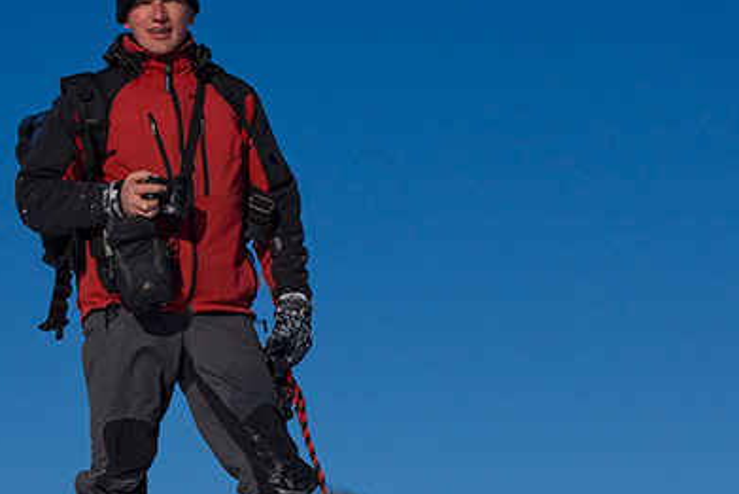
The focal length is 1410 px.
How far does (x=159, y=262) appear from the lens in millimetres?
5834

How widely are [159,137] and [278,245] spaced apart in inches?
29.7

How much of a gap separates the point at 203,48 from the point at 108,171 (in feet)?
2.31

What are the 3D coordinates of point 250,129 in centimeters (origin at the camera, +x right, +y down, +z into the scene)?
(-54, -53, 642)

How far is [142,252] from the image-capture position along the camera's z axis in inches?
230

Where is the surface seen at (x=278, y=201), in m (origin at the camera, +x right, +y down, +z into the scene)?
(-0.42, -0.21, 6.51)

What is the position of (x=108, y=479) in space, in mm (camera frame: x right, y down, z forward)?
(-1115, 994, 6045)

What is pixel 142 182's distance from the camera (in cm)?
579

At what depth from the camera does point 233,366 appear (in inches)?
240

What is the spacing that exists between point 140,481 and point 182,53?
1.89m

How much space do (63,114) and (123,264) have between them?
31.2 inches

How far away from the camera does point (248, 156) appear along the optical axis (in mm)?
6429

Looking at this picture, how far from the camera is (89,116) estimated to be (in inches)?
242

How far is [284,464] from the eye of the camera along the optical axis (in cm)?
602

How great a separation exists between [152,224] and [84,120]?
2.13 ft

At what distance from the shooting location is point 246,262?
6375 mm

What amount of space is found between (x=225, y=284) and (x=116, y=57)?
112 centimetres

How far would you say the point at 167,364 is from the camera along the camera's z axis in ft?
20.0
